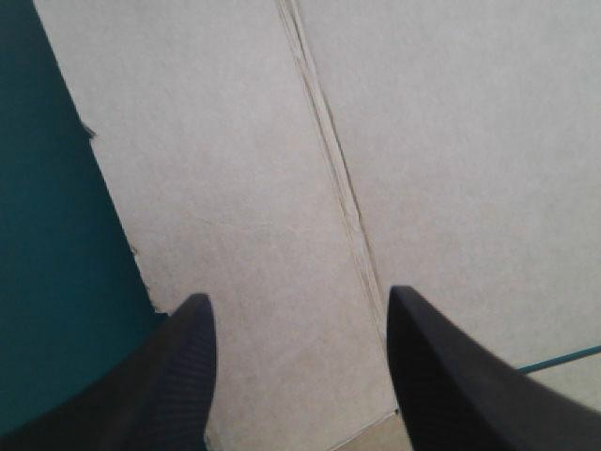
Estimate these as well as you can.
<question>In this picture, how far from the camera is the point at (x=57, y=139)?</question>
<answer>about 8.7 inches</answer>
<question>What distance is the point at (x=585, y=228) from the camera at?</question>
<answer>about 9.3 inches</answer>
<question>Distance from the cover located at (x=207, y=178) to the point at (x=57, y=139)?</question>
<answer>about 2.8 inches</answer>
<question>Estimate depth: the cover located at (x=207, y=178).</question>
<answer>about 8.8 inches</answer>
<question>I need to know if the point at (x=269, y=19) is closer than 10 inches to the camera.</question>
<answer>yes</answer>
<question>Tell me the distance from the viewpoint to the point at (x=571, y=167).</question>
<answer>about 9.0 inches</answer>
<question>distance camera the point at (x=227, y=128)</question>
<answer>about 8.6 inches</answer>
<question>the depth at the point at (x=270, y=313)?</question>
<answer>about 9.4 inches</answer>
